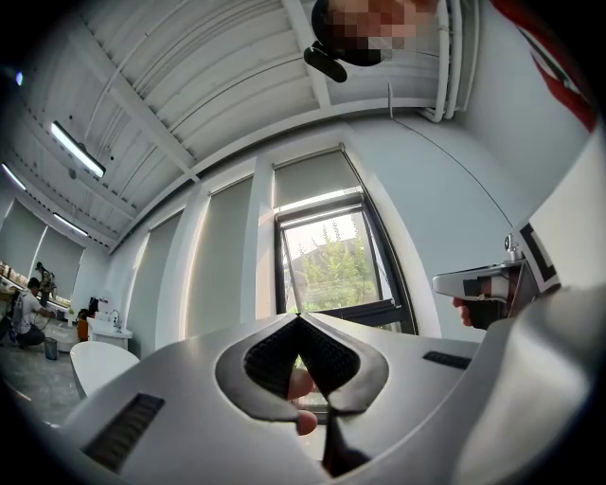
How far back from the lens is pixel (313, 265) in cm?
115 cm.
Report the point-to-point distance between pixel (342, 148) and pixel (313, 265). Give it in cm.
116 cm.
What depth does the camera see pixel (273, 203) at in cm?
117 cm.
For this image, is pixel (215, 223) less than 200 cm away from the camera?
Yes.
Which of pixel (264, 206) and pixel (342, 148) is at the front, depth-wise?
Pixel (264, 206).
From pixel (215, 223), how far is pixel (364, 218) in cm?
139 cm.
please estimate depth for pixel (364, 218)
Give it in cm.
107 cm.
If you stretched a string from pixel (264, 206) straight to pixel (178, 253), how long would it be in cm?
94 cm.
